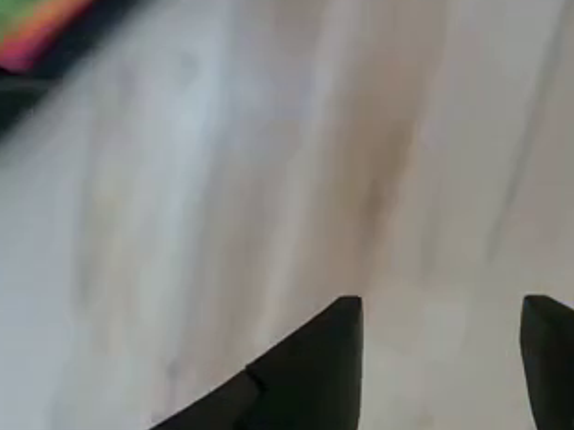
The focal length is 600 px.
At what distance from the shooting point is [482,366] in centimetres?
25.8

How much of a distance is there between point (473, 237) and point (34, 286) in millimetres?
195

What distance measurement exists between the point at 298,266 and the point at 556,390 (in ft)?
0.60

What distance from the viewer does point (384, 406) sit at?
0.27 m

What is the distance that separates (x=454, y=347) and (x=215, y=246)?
0.12 m

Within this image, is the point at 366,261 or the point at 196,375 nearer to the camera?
the point at 366,261

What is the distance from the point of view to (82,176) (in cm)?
27.2

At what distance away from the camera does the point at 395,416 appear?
0.27m

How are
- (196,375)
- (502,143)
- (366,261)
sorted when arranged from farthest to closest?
(196,375), (366,261), (502,143)

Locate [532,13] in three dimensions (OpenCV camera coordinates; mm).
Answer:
(97, -80, 225)

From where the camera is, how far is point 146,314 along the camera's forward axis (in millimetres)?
280

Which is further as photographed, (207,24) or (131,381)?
(131,381)

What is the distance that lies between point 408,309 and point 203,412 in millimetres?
203

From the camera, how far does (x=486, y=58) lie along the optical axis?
0.760 ft

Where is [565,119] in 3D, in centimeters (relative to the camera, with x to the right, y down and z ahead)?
(11.4, -4.0, 23.0)

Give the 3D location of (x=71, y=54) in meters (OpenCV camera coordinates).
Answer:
(-0.083, -0.063, 0.252)

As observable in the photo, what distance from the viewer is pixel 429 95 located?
0.24 meters

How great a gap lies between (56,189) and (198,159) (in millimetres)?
63

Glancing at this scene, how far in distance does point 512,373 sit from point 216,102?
17.5 cm

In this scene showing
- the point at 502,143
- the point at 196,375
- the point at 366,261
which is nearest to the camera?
the point at 502,143

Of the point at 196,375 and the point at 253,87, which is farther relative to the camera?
the point at 196,375

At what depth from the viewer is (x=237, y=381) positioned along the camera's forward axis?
0.07 m

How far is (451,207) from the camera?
24.6cm
